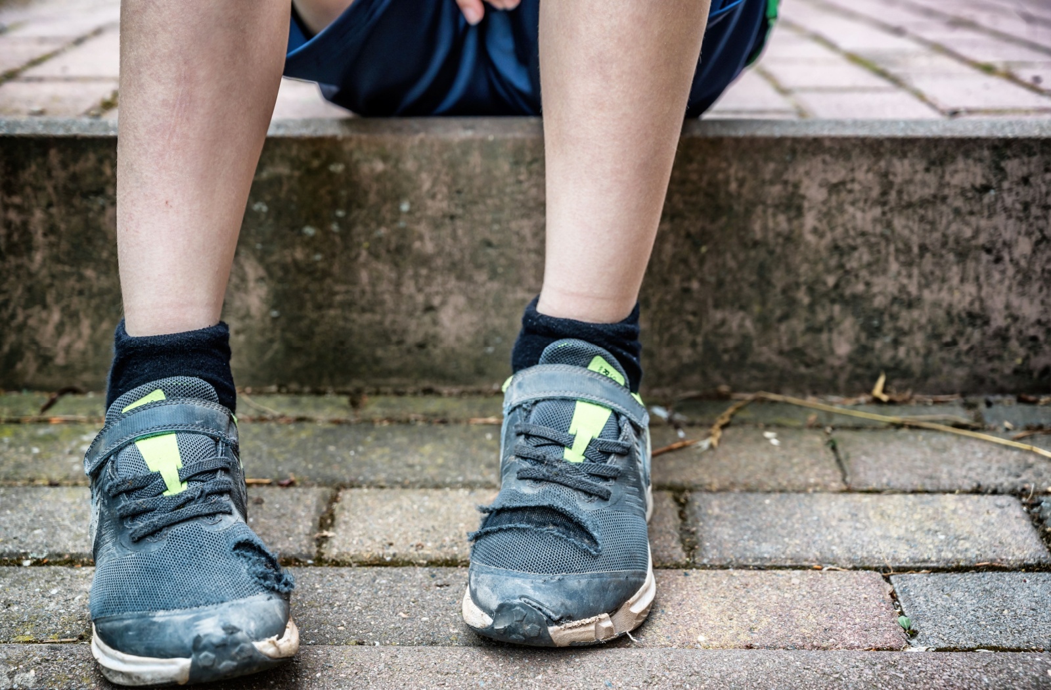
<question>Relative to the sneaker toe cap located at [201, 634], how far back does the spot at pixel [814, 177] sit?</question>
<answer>10.0 inches</answer>
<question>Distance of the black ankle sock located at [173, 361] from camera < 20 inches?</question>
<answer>No</answer>
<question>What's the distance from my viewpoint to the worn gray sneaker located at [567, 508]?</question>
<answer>25.8 inches</answer>
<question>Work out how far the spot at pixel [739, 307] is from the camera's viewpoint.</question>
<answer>34.6 inches</answer>
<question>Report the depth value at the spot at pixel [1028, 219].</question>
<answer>33.3 inches</answer>
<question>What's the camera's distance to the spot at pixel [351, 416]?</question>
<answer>34.1 inches</answer>
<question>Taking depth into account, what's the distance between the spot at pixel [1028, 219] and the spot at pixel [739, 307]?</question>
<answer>7.3 inches</answer>
